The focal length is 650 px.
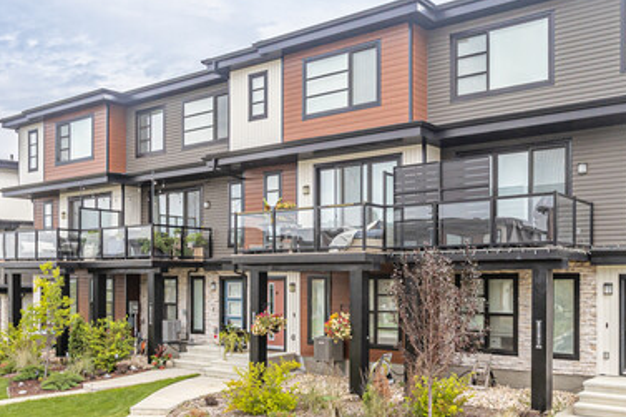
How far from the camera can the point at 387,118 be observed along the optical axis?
15.9 meters

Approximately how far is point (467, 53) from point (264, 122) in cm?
621

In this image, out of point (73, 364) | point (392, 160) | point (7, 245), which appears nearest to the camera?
point (392, 160)

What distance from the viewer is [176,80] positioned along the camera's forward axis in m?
22.0

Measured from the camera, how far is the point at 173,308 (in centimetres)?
2290

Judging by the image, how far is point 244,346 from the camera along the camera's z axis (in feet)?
64.0

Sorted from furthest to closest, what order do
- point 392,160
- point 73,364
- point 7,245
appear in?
point 7,245
point 73,364
point 392,160

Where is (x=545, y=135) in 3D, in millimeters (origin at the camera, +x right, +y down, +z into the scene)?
(5176, -1640, 14694)

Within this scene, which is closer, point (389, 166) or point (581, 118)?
point (581, 118)

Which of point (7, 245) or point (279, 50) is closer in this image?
point (279, 50)

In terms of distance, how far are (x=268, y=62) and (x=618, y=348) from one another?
454 inches

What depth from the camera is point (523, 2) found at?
14.7m

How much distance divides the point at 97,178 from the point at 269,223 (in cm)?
1036

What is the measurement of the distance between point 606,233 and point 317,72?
814 centimetres

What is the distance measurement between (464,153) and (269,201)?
6411 mm

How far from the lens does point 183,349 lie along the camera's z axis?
20.4m

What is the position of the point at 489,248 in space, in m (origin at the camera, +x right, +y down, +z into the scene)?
(3.48, 0.78, 13.13)

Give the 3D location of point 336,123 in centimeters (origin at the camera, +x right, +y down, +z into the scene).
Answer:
(59, -221, 1695)

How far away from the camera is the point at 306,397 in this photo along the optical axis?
13.0 meters

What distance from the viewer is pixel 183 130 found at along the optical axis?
2227 centimetres

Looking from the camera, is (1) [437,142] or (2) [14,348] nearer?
(1) [437,142]

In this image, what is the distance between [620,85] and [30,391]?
16.2 metres

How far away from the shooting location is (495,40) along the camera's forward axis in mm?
15191
